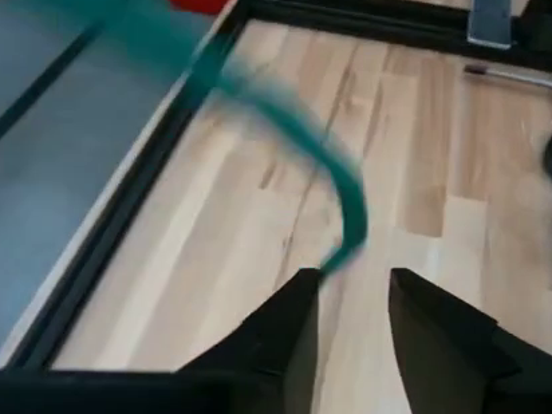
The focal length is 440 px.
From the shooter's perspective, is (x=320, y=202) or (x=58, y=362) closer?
(x=58, y=362)

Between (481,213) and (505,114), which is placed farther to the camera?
(505,114)

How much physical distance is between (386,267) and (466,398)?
1.031 feet

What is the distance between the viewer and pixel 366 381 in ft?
1.027

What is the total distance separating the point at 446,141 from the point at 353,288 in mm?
202

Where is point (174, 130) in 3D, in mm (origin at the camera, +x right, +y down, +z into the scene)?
(-103, -78, 454)

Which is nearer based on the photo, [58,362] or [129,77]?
[58,362]

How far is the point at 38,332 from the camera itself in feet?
1.076

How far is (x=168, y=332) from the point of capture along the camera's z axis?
0.339 meters

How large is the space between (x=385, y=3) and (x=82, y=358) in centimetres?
53.3

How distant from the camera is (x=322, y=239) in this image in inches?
15.11

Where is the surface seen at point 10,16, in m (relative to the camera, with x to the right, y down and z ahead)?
(-1.191, -0.854, 2.020)

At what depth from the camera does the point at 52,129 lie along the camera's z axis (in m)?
1.606

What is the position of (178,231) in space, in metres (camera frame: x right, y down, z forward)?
(-0.086, 0.022, 0.392)

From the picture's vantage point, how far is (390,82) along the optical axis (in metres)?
0.503

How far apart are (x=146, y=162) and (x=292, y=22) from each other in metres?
0.284

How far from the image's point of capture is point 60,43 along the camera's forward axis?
1.903m

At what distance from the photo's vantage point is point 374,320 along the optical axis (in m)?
0.339

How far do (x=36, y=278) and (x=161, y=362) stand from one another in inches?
43.74

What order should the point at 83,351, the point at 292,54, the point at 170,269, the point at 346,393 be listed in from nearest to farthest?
the point at 346,393
the point at 83,351
the point at 170,269
the point at 292,54

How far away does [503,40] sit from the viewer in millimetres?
507

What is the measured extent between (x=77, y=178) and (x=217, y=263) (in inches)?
49.70

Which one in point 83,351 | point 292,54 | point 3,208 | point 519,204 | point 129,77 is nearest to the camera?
point 83,351
